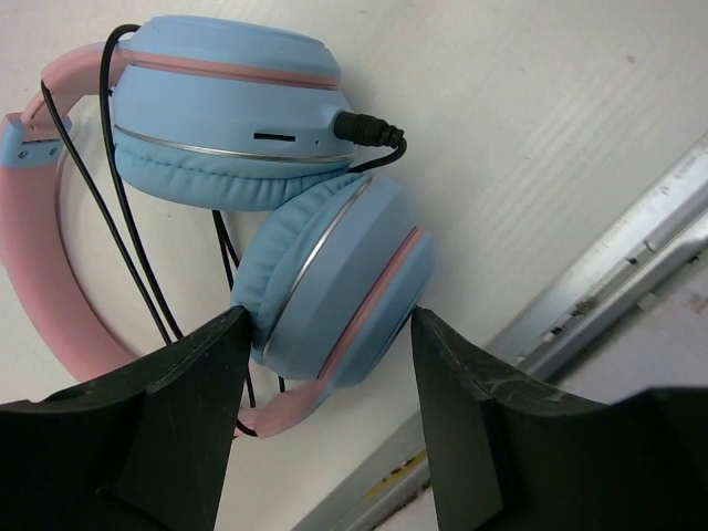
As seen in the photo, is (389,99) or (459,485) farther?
(389,99)

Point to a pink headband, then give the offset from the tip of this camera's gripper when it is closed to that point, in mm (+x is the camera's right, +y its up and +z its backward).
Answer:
(40, 254), offset (-157, 25, -80)

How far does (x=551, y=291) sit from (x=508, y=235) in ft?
0.108

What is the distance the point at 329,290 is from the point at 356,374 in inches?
1.37

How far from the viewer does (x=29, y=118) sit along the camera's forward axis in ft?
0.619

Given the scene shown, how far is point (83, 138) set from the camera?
21.5cm

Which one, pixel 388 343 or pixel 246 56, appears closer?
pixel 246 56

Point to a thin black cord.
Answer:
[124,208]

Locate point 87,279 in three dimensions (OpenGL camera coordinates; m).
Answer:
(-0.145, -0.005, -0.242)

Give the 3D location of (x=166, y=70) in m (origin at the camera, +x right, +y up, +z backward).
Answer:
(-0.051, 0.057, -0.122)

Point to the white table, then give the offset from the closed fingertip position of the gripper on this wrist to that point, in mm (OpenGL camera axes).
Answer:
[532, 101], offset (80, 84, -22)

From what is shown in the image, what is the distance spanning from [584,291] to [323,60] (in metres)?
0.146

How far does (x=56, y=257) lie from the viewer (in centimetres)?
23.3

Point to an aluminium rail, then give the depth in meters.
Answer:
[620,266], 0.184 meters

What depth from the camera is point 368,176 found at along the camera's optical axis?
14.0cm

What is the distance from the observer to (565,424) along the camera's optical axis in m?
0.044

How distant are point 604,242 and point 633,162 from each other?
0.034 m

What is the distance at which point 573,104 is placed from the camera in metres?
0.168

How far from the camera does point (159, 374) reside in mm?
87

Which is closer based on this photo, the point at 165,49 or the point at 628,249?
the point at 165,49

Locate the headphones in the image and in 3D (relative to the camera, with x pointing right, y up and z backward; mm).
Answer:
(231, 122), at (-32, 41, -121)

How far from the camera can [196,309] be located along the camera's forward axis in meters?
0.233
